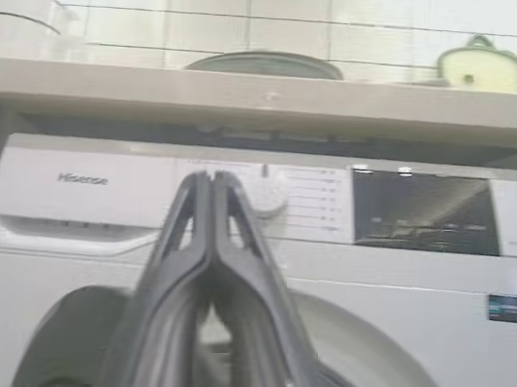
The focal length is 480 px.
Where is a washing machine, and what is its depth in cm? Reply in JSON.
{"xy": [404, 241], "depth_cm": 50.6}
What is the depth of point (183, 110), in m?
0.516
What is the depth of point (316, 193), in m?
0.523
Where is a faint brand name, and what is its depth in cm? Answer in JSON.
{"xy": [70, 177], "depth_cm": 53.0}
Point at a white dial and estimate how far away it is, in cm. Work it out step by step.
Location: (265, 184)
Opposite edges: (258, 168), (277, 214)
Size in the image = √((277 - 258)² + (214 - 168)²) = 50 px
True size ≈ 5.2 cm
Depth = focal length · true size / size in the image = 480 · 5.2 / 50 = 49.9 cm
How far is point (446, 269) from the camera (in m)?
0.498
